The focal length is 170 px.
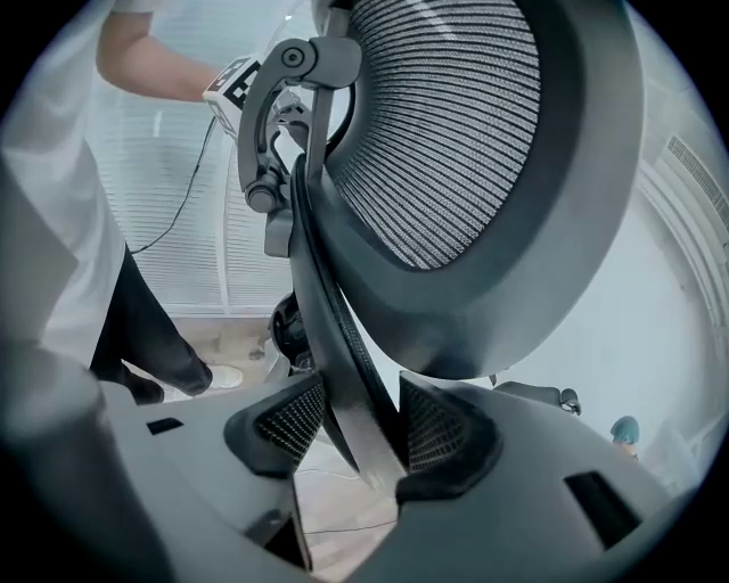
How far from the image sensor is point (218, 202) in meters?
0.48

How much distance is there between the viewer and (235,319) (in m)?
0.93

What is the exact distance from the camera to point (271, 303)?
0.92 meters

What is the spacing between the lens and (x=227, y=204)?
499 millimetres

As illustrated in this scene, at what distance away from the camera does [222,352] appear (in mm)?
795

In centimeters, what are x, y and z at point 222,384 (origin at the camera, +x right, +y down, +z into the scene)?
(-78.3, 52.6, 70.9)

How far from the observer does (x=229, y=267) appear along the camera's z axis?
2.215 ft

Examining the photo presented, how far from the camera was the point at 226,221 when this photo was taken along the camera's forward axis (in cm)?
53.9

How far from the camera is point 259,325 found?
1000 mm

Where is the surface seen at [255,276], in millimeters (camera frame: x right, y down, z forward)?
(-543, -61, 766)

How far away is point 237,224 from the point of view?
1.856ft
